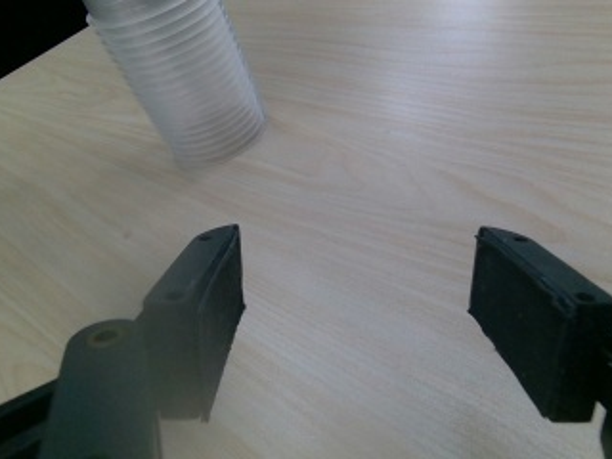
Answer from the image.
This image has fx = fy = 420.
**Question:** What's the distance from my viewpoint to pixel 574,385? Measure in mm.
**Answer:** 69 mm

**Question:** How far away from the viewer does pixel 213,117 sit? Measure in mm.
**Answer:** 249 mm

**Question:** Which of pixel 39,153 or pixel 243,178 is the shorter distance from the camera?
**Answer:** pixel 243,178

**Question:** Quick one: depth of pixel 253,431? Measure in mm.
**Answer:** 151 mm

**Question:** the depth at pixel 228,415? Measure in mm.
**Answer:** 157 mm

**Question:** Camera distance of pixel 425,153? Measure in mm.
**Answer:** 221 mm

